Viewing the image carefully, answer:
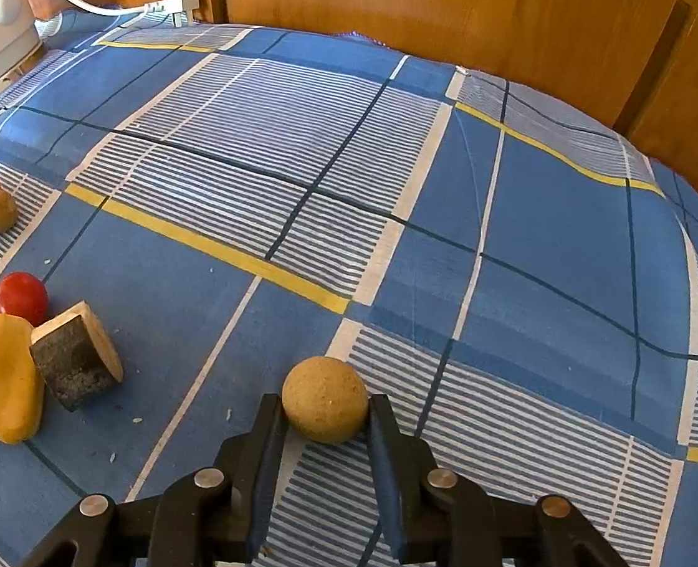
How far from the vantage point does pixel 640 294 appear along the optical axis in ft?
0.53

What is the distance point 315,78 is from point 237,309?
16.6 cm

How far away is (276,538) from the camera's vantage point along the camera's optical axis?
0.10m

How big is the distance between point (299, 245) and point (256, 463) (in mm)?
95

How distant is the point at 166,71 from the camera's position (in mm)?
227

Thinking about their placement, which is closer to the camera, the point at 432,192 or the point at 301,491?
the point at 301,491

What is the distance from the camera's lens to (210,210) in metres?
0.16

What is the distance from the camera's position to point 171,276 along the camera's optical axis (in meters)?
0.14

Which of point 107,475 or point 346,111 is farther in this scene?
point 346,111

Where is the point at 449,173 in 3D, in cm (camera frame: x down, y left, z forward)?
(-5.6, -5.1, 18.6)

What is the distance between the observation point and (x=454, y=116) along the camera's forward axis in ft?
0.69

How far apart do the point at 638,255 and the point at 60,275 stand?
0.30m

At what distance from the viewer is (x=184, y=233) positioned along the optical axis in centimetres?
15.5

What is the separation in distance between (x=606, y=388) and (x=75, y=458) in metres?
0.21

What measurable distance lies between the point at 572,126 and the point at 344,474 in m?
0.27

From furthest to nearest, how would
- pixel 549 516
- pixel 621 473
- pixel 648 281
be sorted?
pixel 648 281 → pixel 621 473 → pixel 549 516

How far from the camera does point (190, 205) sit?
163 millimetres

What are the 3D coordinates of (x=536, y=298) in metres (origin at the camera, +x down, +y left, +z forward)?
(0.006, -0.082, 0.153)

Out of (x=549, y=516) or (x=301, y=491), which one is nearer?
(x=549, y=516)

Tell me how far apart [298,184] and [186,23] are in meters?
0.27

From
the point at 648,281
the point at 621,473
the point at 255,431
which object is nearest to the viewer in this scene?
the point at 255,431

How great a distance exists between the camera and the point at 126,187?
16.6cm

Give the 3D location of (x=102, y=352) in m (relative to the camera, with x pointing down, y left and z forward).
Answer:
(0.022, 0.080, 0.105)
